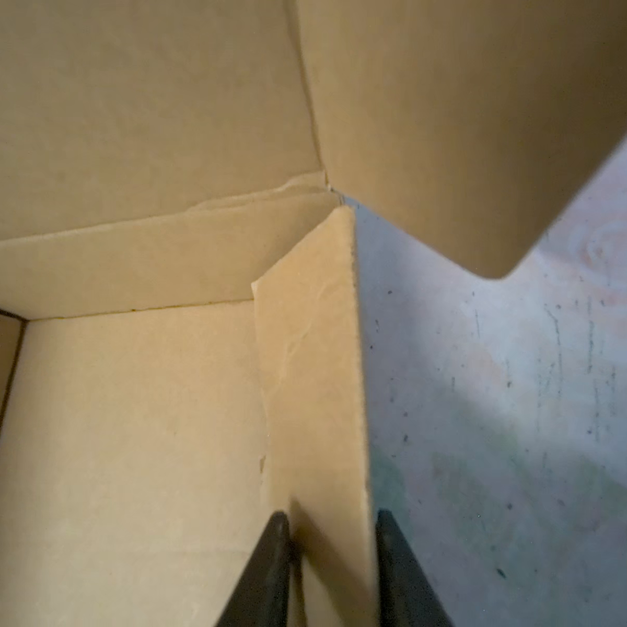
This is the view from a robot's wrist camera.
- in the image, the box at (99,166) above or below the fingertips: above
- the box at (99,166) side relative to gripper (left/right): left
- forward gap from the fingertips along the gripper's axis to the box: 21 mm
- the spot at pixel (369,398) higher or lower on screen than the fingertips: higher
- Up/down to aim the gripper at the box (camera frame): up
